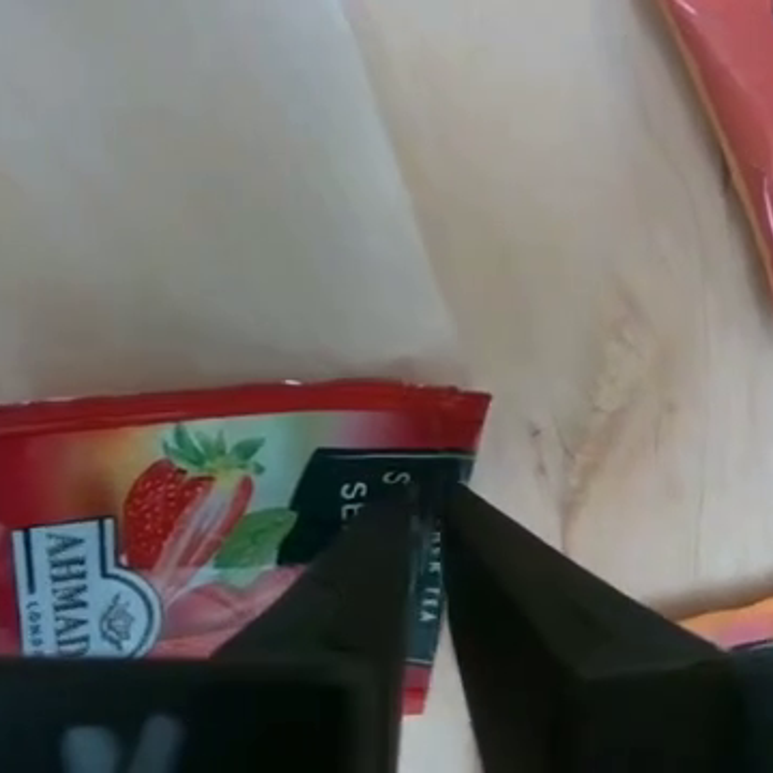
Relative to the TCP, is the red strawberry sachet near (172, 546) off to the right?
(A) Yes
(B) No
B
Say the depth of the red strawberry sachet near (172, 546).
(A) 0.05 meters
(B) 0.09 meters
B
